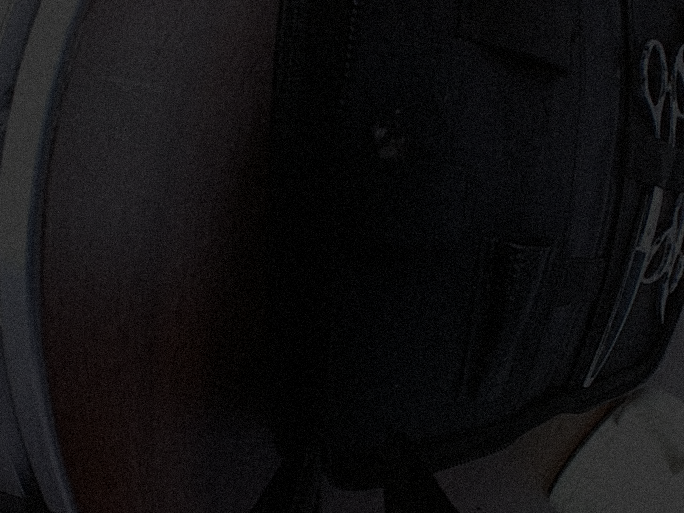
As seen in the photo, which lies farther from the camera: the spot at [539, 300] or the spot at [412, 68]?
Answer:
The spot at [539, 300]
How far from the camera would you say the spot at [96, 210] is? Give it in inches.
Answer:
2.5 inches
